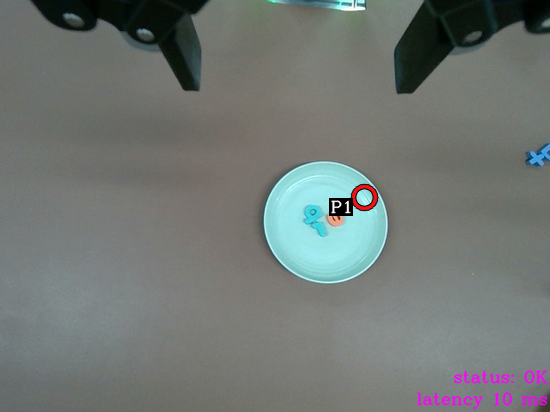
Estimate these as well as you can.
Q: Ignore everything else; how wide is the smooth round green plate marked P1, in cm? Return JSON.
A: {"value_cm": 19.9}
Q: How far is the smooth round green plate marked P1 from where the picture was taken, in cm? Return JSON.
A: {"value_cm": 55.5}
